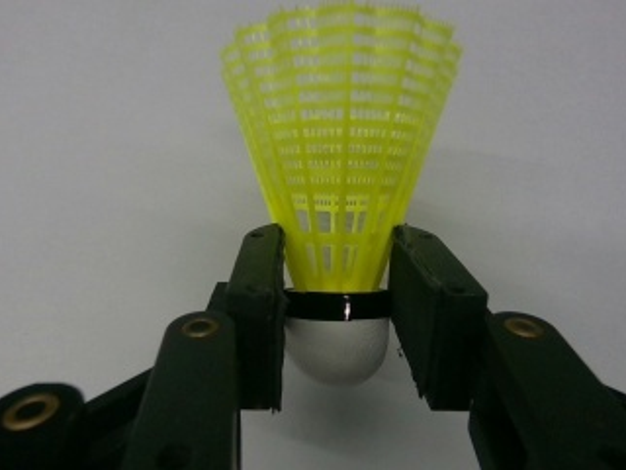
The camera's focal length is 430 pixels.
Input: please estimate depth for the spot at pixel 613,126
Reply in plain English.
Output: Roughly 17.0 centimetres.
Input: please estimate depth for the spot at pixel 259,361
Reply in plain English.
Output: Roughly 6.8 centimetres.
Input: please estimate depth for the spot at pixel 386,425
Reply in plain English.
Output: Roughly 12.3 centimetres.
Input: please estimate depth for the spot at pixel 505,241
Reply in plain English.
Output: Roughly 14.9 centimetres.
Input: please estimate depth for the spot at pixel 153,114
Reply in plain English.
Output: Roughly 17.6 centimetres.
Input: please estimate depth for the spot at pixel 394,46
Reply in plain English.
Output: Roughly 6.8 centimetres.
